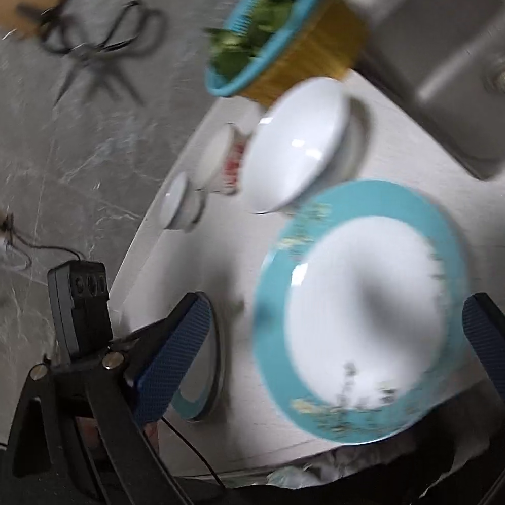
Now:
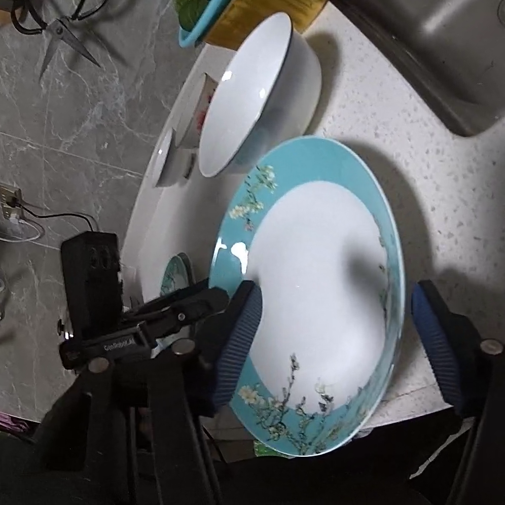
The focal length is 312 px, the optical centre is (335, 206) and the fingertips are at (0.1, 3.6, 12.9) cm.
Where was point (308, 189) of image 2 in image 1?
[361, 223]
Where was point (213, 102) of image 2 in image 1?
[252, 149]
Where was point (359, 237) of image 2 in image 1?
[412, 259]
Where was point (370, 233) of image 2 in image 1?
[421, 255]
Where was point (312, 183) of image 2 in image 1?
[366, 218]
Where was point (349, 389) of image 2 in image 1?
[409, 384]
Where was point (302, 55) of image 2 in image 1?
[351, 115]
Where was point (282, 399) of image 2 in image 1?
[337, 404]
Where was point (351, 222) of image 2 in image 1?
[403, 248]
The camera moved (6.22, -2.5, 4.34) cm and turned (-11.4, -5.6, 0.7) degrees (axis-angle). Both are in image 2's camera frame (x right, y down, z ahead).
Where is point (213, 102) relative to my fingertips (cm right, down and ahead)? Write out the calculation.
In image 1: (252, 149)
Lens distortion: too large to triangulate
Estimated depth ≈ 30.8 cm
Right of the camera ≈ -13.4 cm
Down from the camera ≈ -11.4 cm
From the fingertips = (right, down, depth) - fingertips = (-13.4, -11.4, 30.8) - (0.1, 3.6, 12.9) = (-13.5, -15.0, 17.9) cm
Between the fingers? no
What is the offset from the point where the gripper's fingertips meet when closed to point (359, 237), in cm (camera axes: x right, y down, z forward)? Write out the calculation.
In image 1: (412, 259)
Lens distortion: small
With the camera's turn undone = (412, 259) rotated by (11.4, 5.6, -0.7) degrees = (444, 196)
Disparity in x = 444 - 359 = 85 px
Pixels from centre = 444 - 335 = 109 px
Depth = (focal length * move right - pixels from centre * move ahead) / disparity = (312 * 6.22 - 109 * 4.34) / 85 = (1940.64 - 473.06) / 85 = 1467.58 / 85 = 17.3 cm
Right of the camera = (x - centre x) * depth / focal length = (359 - 335) * 17.3 / 312 = 1.3 cm
Down from the camera = (y - centre y) * depth / focal length = (237 - 206) * 17.3 / 312 = 1.7 cm
From the fingertips = (right, down, depth) - fingertips = (1.3, 1.7, 17.3) - (0.1, 3.6, 12.9) = (1.2, -1.9, 4.4) cm
Between the fingers? no
